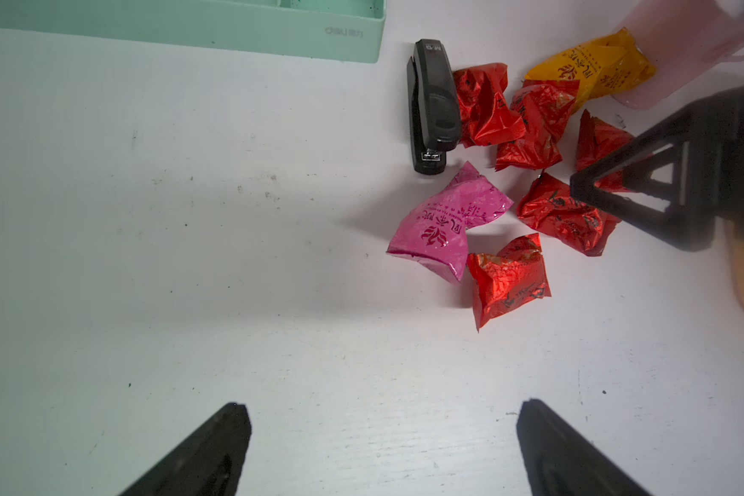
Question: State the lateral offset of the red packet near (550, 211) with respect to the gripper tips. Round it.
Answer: It's 14 cm right.

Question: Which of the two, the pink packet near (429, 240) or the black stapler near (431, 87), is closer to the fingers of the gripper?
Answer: The pink packet is nearer.

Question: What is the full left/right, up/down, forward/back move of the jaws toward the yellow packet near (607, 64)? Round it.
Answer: That's 20 cm right, 11 cm up and 24 cm forward.

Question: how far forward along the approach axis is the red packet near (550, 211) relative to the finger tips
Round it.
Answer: Looks like 17 cm.

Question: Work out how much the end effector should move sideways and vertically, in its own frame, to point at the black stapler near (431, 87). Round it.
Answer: The in-plane displacement from the gripper axis to the black stapler near (431, 87) amounts to 4 cm right and 9 cm up.

